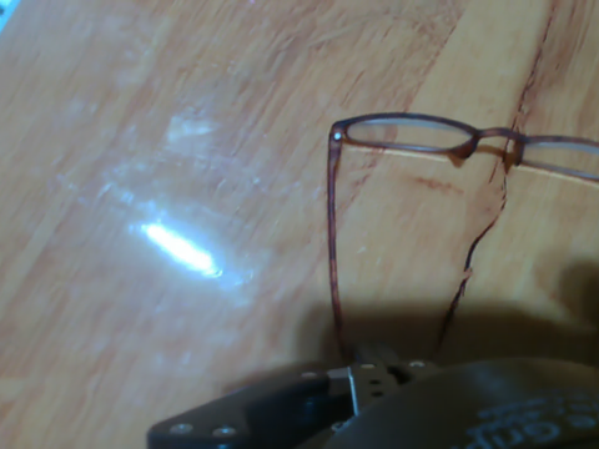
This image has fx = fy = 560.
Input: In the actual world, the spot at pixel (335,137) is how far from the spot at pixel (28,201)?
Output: Approximately 0.131 meters
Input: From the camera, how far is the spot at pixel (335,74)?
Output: Approximately 0.245 meters
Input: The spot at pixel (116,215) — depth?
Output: Approximately 0.231 meters
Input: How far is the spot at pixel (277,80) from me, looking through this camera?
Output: Approximately 0.242 meters
